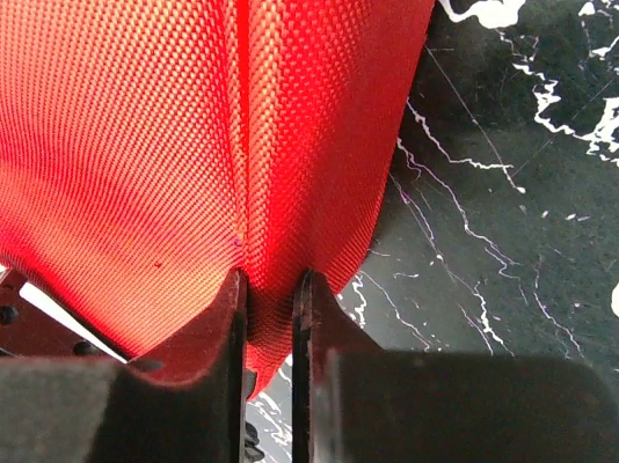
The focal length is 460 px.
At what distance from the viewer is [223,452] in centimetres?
6.7

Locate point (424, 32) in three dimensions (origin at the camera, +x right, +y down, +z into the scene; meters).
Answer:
(0.034, -0.058, 0.133)

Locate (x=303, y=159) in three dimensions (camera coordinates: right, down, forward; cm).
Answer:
(-0.2, -1.7, 10.5)

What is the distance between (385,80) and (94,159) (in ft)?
0.283

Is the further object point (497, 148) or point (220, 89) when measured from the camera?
point (497, 148)

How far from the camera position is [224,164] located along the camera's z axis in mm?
113

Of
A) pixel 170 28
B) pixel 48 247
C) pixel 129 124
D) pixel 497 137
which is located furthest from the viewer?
pixel 48 247

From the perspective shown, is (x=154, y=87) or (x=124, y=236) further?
(x=124, y=236)

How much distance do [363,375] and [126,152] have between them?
109mm

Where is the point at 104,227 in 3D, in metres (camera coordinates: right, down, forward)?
(-0.070, -0.001, 0.155)

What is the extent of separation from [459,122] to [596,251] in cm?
6.4

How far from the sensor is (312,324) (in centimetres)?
9.6

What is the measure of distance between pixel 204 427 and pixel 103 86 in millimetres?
93

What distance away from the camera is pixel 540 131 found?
0.462 ft

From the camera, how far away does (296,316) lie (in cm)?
12.0

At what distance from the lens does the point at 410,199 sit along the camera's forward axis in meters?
0.183

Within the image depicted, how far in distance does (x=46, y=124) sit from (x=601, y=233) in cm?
17.7

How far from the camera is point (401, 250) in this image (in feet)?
0.663

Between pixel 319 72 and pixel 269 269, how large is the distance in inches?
2.13

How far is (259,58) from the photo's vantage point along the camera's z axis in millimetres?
89

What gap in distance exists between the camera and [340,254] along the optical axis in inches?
6.17

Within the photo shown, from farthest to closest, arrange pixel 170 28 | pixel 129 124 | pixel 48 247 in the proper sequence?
pixel 48 247
pixel 129 124
pixel 170 28

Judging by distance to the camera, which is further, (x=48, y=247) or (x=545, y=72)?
(x=48, y=247)
